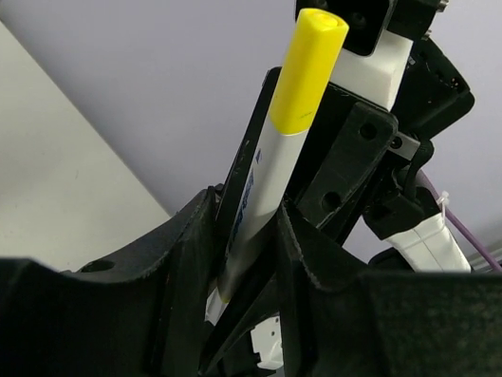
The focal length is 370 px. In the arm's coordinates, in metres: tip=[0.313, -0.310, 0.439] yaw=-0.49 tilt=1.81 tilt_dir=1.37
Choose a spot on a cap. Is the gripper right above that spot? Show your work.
Cap: pixel (306, 66)
Going straight down, the gripper lands at: (234, 205)
Offset right in the image ~ -0.036 m, after correcting for the viewing angle (in raw pixels, the point is right of the landing spot)
Offset up in the image ~ -0.028 m, after correcting for the viewing angle (in raw pixels, the point is above the landing spot)
Image right, in the arm's axes = (cos(yaw), sin(yaw)) = (cos(-0.49), sin(-0.49)) = (0.882, -0.471)
Image up, in the arm's axes = (-sin(yaw), cos(yaw)) = (0.471, 0.882)
Move = offset right * image right + offset up * image up = -0.036 * (0.882, -0.471) + (-0.028) * (0.471, 0.882) = (-0.045, -0.008) m
Goal = tip + move = (0.313, -0.310) + (-0.045, -0.008) = (0.268, -0.318) m
Distance to move = sqrt((-0.045)**2 + (-0.008)**2) = 0.046 m
Lined up (within 0.02 m)? 0.046 >= 0.02, so no
